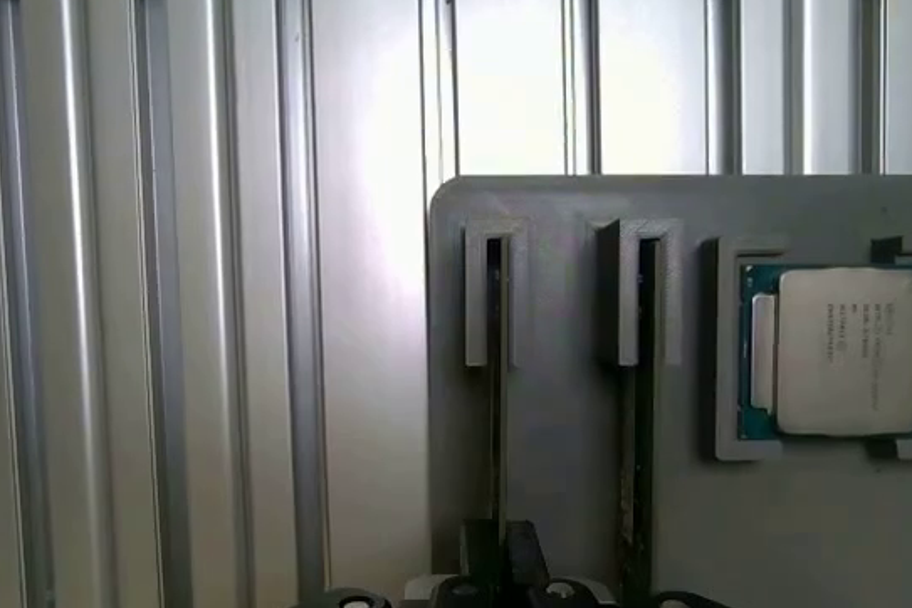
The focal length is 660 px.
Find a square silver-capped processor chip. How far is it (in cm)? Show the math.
Location: (850, 323)
Endpoints: (850, 267), (850, 435)
Apparent size = 435 − 267 = 168 px
True size ≈ 4.2 cm
Depth = focal length × true size ÷ apparent size = 660 × 4.2 ÷ 168 = 16.5 cm
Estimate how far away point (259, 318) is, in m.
0.18
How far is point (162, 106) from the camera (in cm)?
18.5
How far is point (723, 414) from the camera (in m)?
0.17
